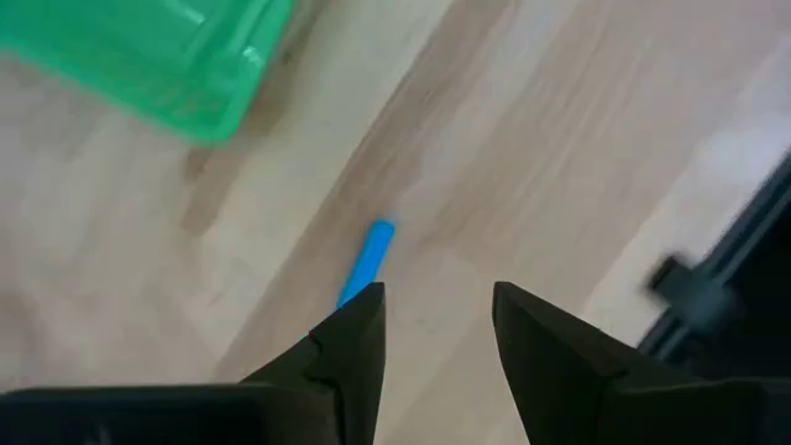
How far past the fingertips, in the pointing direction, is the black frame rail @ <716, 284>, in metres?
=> The black frame rail @ <716, 284> is 0.095 metres ahead.
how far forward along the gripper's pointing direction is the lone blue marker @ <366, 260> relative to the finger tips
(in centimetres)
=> 6.9 centimetres along the approach axis.
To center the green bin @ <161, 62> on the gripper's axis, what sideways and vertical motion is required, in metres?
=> The alignment correction needed for the green bin @ <161, 62> in gripper coordinates is 0.104 metres to the left and 0.063 metres up.
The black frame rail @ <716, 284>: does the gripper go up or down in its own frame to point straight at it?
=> To aim directly at the black frame rail @ <716, 284>, the end effector must shift, in its own frame, down.
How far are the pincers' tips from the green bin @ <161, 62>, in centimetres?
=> 14.1 centimetres in a straight line.
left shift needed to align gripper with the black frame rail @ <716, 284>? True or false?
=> False.
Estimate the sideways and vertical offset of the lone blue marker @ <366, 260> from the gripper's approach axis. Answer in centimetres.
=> The alignment correction needed for the lone blue marker @ <366, 260> in the end effector's frame is 2.5 centimetres to the left and 2.1 centimetres down.
